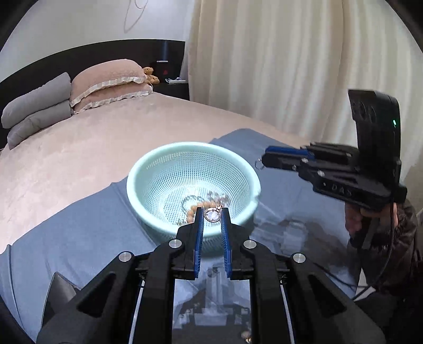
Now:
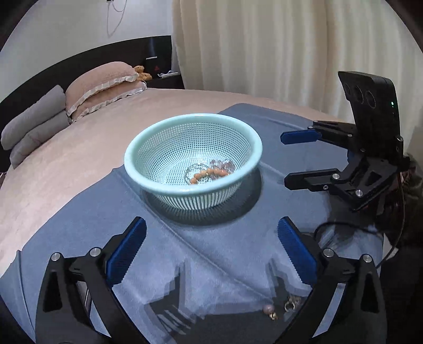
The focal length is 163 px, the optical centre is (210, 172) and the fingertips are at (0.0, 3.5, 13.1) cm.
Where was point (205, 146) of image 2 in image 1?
[204, 175]
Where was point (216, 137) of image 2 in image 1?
[217, 168]
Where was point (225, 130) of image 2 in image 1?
[225, 164]
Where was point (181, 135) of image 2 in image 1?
[183, 161]
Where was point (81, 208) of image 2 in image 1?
[77, 218]
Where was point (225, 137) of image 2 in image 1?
[225, 170]
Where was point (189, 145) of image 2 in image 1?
[189, 171]
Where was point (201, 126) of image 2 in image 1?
[203, 156]
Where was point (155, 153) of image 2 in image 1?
[156, 177]
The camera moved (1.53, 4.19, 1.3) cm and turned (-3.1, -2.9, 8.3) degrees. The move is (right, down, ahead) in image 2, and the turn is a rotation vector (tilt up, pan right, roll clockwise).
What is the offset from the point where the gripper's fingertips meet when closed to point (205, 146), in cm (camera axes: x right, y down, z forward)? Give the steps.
Same point in image 1: (204, 175)
Lens distortion: small
With the camera's turn undone = (204, 175) rotated by (3.1, 2.9, -8.3) degrees = (212, 166)
Parallax in y = 166 − 146 = 20 px
Pixels from centre = 166 − 172 = -6 px
Depth = (focal length × move down − pixels from centre × move ahead) / parallax = (163 × 4.19 − (-6) × 1.3) / 20 = (682.97 − (-7.8)) / 20 = 690.77 / 20 = 34.5 cm
Right of the camera = (x − centre x) × depth / focal length = (205 − 210) × 34.5 / 163 = -1.1 cm
Down from the camera = (y − centre y) × depth / focal length = (146 − 172) × 34.5 / 163 = -5.5 cm
Offset = (right, down, depth) − fingertips = (-1.1, -5.5, 34.5) − (0.0, 3.5, 13.1) = (-1.1, -9.0, 21.4) cm
Between the fingers? no
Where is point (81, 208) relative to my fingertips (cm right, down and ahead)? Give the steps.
Same point in image 1: (77, 218)
Lens distortion: large, but it mostly cancels out here
With the camera's turn undone = (77, 218) rotated by (3.1, 2.9, -8.3) degrees = (99, 224)
Parallax in x = 99 − 81 = 18 px
Pixels from centre = 99 − 210 = -111 px
Depth = (focal length × move right − pixels from centre × move ahead) / parallax = (163 × 1.53 − (-111) × 1.3) / 18 = (249.39 − (-144.3)) / 18 = 393.69 / 18 = 21.9 cm
Right of the camera ≈ -23.4 cm
Down from the camera ≈ 6.5 cm
Offset = (right, down, depth) − fingertips = (-23.4, 6.5, 21.9) − (0.0, 3.5, 13.1) = (-23.4, 3.0, 8.8) cm
Between the fingers? no
